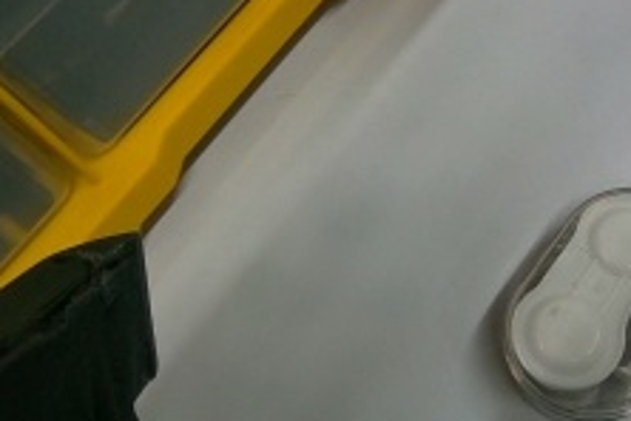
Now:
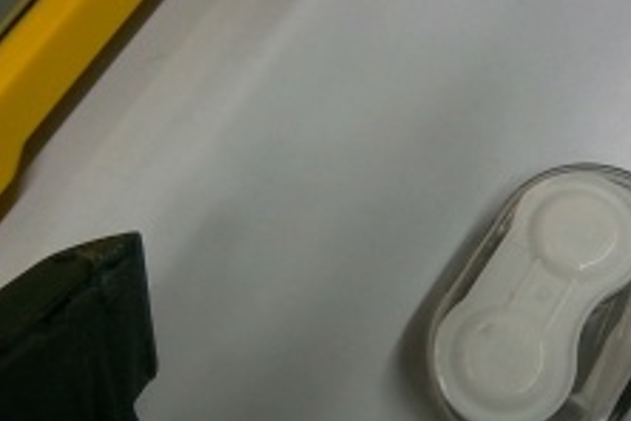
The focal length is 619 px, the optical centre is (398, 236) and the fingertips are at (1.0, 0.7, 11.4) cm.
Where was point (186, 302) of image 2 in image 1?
[305, 286]
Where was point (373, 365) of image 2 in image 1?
[459, 341]
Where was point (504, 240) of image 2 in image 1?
[569, 244]
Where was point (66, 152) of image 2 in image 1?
[212, 167]
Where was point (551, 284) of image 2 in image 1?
[606, 279]
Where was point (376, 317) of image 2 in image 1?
[461, 302]
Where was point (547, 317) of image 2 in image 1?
[602, 303]
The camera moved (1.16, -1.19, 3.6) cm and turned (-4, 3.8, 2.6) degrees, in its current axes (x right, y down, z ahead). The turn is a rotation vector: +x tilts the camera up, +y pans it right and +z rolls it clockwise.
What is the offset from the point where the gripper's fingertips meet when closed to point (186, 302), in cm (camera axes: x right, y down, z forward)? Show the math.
Match in image 1: (305, 286)
Lens distortion: small
With the camera's turn undone = (305, 286) rotated by (4, -3.8, -2.6) degrees = (264, 248)
Disparity in x = 264 - 186 = 78 px
Pixels from centre = 264 - 398 = -134 px
Depth = (focal length × move right - pixels from centre × move ahead) / disparity = (619 × 1.16 - (-134) × 3.6) / 78 = (718.04 - (-482.4)) / 78 = 1200.44 / 78 = 15.4 cm
Right of the camera = (x - centre x) × depth / focal length = (186 - 398) × 15.4 / 619 = -5.3 cm
Down from the camera = (y - centre y) × depth / focal length = (302 - 236) × 15.4 / 619 = 1.6 cm
From the fingertips = (right, down, depth) - fingertips = (-5.3, 1.6, 15.4) - (1.0, 0.7, 11.4) = (-6.3, 0.9, 4.0) cm
Would closing now pinch that exact spot? no
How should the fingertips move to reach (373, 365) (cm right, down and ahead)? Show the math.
Match in image 1: (459, 341)
Lens distortion: small
With the camera's turn undone = (459, 341) rotated by (4, -3.8, -2.6) degrees = (421, 295)
Disparity in y = 295 - 365 = -70 px
Pixels from centre = 295 - 236 = 59 px
Depth = (focal length × move down - pixels from centre × move ahead) / disparity = (619 × (-1.19) - 59 × 3.6) / (-70) = (-736.61 - 212.4) / (-70) = -949.01 / (-70) = 13.6 cm
Right of the camera = (x - centre x) × depth / focal length = (373 - 398) × 13.6 / 619 = -0.5 cm
Down from the camera = (y - centre y) × depth / focal length = (365 - 236) × 13.6 / 619 = 2.8 cm
From the fingertips = (right, down, depth) - fingertips = (-0.5, 2.8, 13.6) - (1.0, 0.7, 11.4) = (-1.5, 2.1, 2.2) cm
Would closing now pinch that exact spot? no
